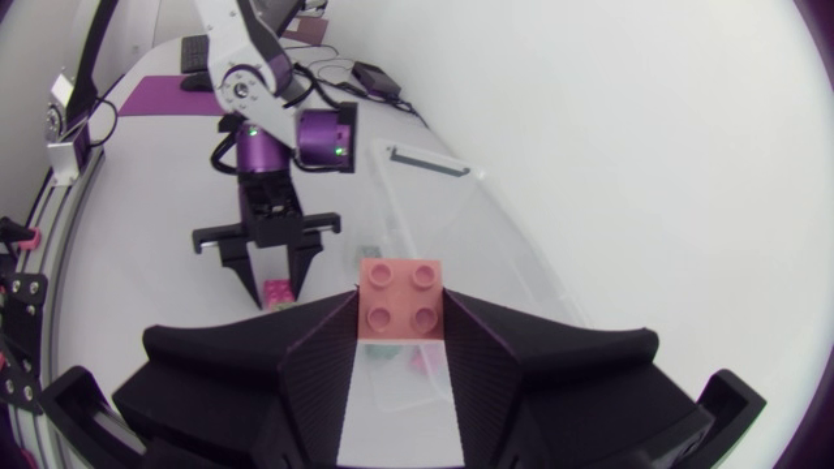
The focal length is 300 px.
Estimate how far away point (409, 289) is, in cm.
10.3
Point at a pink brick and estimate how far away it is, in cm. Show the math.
Pixel: (400, 282)
Endpoints: (400, 259), (400, 339)
Apparent size = 339 - 259 = 80 px
Actual size ≈ 2.8 cm
Depth = focal length * actual size / apparent size = 300 * 2.8 / 80 = 10.5 cm
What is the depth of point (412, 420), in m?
0.278
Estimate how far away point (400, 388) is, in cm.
30.4
